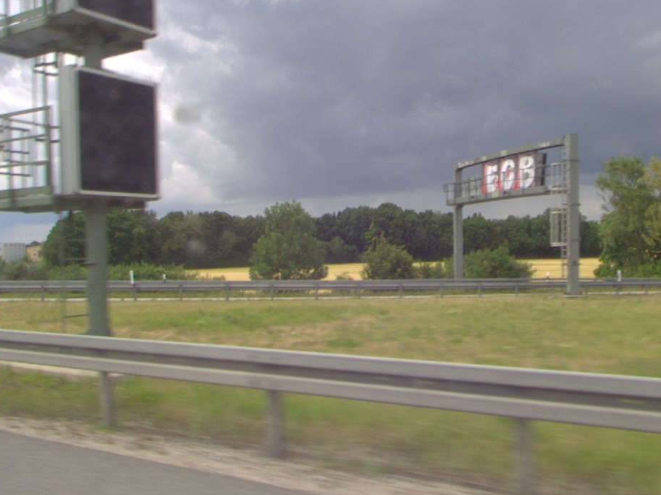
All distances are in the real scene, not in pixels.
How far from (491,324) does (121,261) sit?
107ft

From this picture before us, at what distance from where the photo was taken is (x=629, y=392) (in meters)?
8.51

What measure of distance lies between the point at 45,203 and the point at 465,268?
39045 millimetres

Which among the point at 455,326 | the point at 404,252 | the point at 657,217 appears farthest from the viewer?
the point at 657,217

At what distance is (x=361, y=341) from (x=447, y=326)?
13.4 ft

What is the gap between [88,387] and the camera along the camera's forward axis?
29.0 feet

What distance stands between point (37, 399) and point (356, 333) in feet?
30.6

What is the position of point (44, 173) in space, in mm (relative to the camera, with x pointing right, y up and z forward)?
(-4494, 1122, 11346)

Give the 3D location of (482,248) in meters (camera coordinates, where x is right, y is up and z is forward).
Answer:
(10.17, -0.06, 46.62)

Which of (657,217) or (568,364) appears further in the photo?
(657,217)

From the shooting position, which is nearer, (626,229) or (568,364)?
(568,364)

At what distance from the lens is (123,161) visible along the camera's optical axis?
32.5 ft

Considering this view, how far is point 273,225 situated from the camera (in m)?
46.4

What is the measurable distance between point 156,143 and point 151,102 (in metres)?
0.70

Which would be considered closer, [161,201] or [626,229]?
[161,201]

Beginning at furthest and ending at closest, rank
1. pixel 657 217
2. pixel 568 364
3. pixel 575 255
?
pixel 657 217 > pixel 575 255 > pixel 568 364

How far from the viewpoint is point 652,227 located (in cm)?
5329

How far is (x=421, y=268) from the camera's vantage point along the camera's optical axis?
46.0 meters

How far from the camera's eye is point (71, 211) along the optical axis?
10699 millimetres

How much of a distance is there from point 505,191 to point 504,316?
58.5ft

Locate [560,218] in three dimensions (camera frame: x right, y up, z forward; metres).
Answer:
(10.86, 1.32, 32.73)

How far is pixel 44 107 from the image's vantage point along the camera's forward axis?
11.4 meters

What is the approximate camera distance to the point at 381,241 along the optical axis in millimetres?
44903
